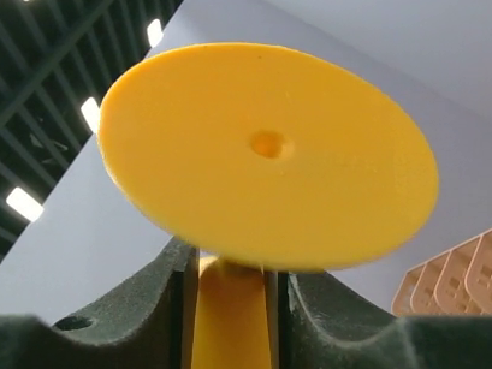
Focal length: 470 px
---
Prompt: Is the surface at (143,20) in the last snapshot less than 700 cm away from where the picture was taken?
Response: Yes

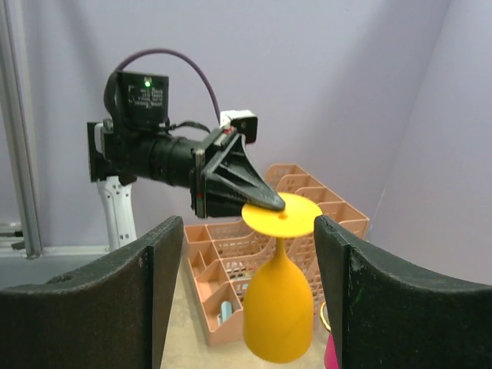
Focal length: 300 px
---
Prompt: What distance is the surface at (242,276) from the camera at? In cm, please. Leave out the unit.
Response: 78.9

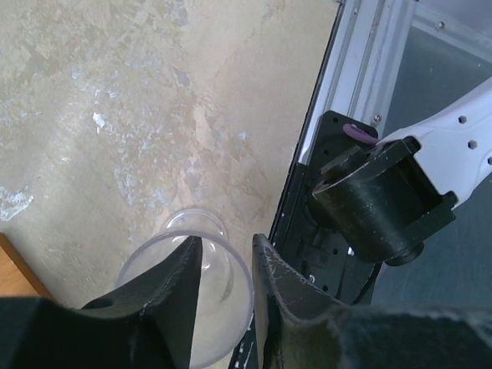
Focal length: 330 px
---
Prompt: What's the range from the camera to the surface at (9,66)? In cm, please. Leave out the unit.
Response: 31.8

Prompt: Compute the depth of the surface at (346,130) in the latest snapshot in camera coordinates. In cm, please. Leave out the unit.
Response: 37.0

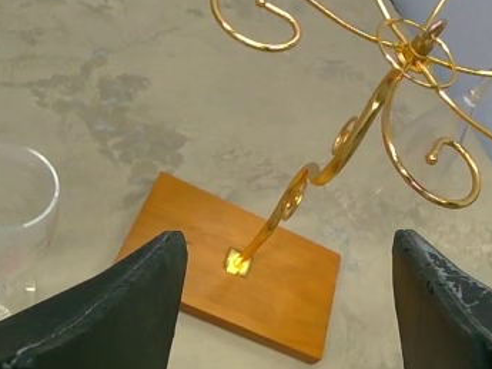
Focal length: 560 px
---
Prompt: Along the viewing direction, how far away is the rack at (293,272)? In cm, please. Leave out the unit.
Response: 56.8

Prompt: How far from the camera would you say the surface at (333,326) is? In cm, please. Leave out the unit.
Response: 57.8

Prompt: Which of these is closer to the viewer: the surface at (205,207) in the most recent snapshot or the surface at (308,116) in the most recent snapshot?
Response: surface at (205,207) in the most recent snapshot

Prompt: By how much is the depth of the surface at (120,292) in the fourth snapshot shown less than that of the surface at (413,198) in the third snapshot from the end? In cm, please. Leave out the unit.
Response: 80.6

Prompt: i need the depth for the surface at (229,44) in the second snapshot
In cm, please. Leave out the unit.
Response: 72.5

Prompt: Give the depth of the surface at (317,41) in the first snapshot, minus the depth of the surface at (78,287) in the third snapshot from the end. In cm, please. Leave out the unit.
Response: 89.1

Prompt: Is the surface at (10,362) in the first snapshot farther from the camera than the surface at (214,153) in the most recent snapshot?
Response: No

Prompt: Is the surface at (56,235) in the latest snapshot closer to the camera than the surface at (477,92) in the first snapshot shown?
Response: Yes

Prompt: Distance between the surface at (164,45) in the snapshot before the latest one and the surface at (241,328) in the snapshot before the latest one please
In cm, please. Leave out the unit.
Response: 31.2

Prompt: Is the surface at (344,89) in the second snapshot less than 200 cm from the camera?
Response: Yes

